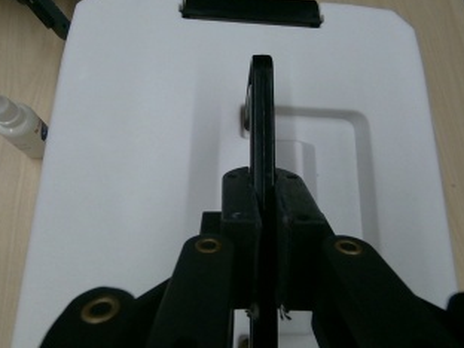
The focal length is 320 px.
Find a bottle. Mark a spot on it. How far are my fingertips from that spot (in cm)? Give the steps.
Where the fingertips would meet: at (252, 188), depth ≈ 11.2 cm
Bottle: at (18, 122), depth ≈ 24.8 cm
Forward = object depth - fingertip depth = 24.8 - 11.2 = 13.6 cm
Right of the fingertips ≈ -17.0 cm
Down from the fingertips ≈ -4.2 cm
Straight-line distance = sqrt(forward^2 + right^2 + down^2) = sqrt(13.6^2 + (-17.0)^2 + (-4.2)^2) = 22.2 cm
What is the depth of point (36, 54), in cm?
33.3
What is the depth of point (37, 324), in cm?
9.4
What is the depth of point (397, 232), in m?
0.122
